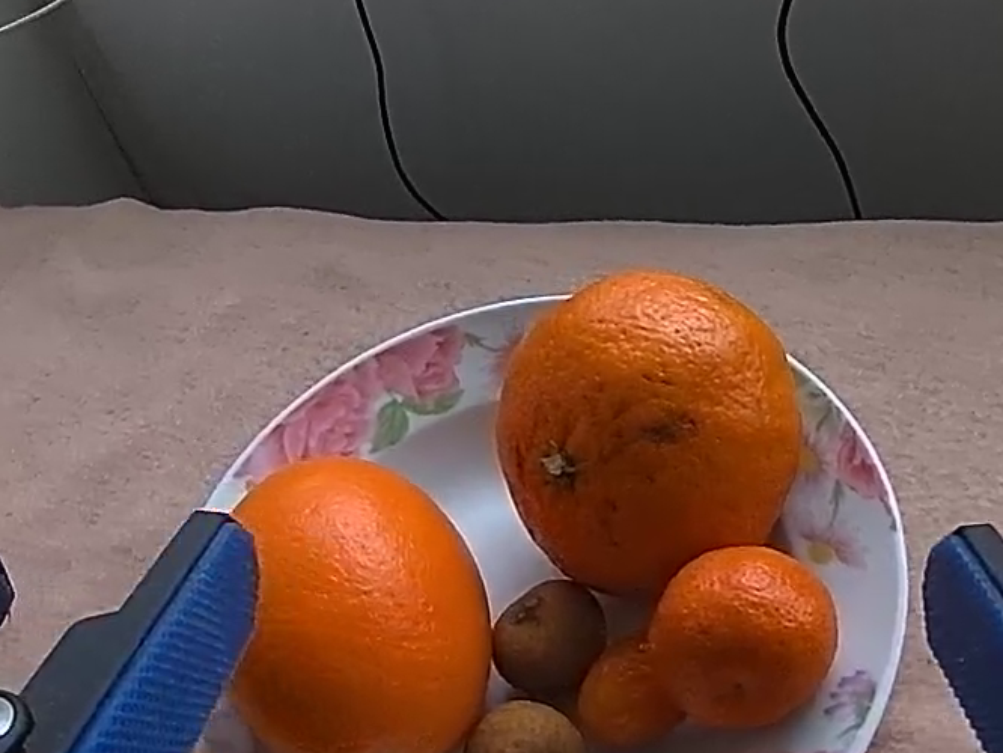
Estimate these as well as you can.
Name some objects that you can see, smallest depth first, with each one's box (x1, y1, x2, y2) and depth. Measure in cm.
large orange fruit: [645, 547, 839, 727], 15.8 cm
large orange fruit: [495, 271, 801, 595], 18.2 cm
small brown round fruit: [492, 580, 607, 700], 19.2 cm

